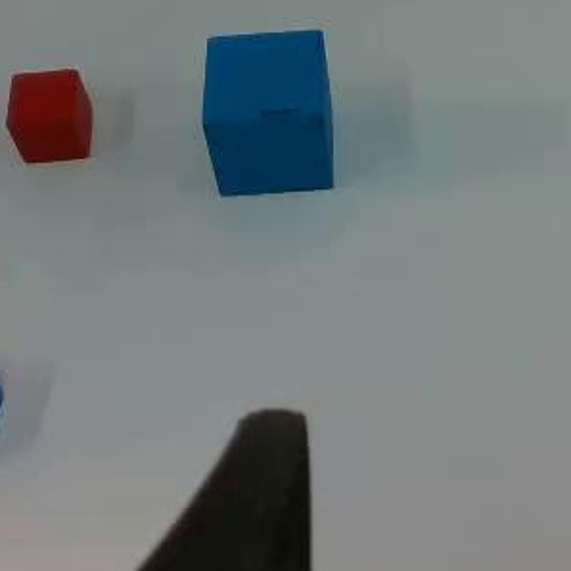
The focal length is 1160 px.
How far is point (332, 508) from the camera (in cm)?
40.8
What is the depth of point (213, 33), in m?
0.570
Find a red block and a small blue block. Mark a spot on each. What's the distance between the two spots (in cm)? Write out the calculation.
Red block: pixel (50, 106), depth ≈ 50.4 cm
Small blue block: pixel (269, 87), depth ≈ 47.3 cm
Offset in the image plane ≈ 9.6 cm
Depth offset = 50.4 - 47.3 = 3.1 cm
Total distance = sqrt(offset in the image plane^2 + depth offset^2) = sqrt(9.6^2 + 3.1^2) = 10.1 cm
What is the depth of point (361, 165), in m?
0.509
